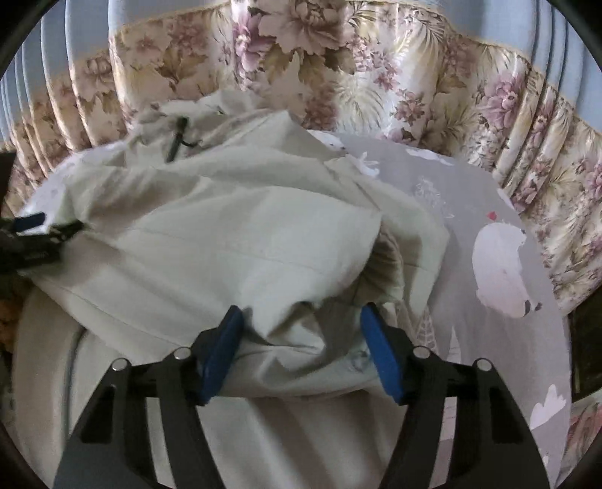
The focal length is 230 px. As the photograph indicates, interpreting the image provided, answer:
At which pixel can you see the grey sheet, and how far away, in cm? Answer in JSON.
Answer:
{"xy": [489, 320], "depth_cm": 13.5}

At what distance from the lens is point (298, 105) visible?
0.373 m

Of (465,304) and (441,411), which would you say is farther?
(465,304)

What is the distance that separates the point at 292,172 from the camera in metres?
0.152

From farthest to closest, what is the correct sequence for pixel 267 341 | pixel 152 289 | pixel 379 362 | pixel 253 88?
1. pixel 253 88
2. pixel 152 289
3. pixel 267 341
4. pixel 379 362

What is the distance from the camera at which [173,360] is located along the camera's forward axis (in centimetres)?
6.5

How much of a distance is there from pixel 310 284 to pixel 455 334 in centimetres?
12.1

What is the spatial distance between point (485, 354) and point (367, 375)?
0.111m

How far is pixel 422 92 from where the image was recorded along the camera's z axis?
26.3 centimetres

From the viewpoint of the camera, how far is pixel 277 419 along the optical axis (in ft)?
0.317

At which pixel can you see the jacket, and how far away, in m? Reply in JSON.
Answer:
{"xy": [226, 233], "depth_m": 0.130}

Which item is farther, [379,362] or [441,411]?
[379,362]

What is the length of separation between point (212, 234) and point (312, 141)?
133 millimetres

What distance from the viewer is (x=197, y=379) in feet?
0.204

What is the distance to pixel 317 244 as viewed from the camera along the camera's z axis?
0.107 metres

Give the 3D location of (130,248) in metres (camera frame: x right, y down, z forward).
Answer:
(-0.124, 0.000, 0.135)

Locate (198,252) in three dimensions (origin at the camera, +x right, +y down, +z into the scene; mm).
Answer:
(-62, 3, 131)

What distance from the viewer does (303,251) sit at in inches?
4.29
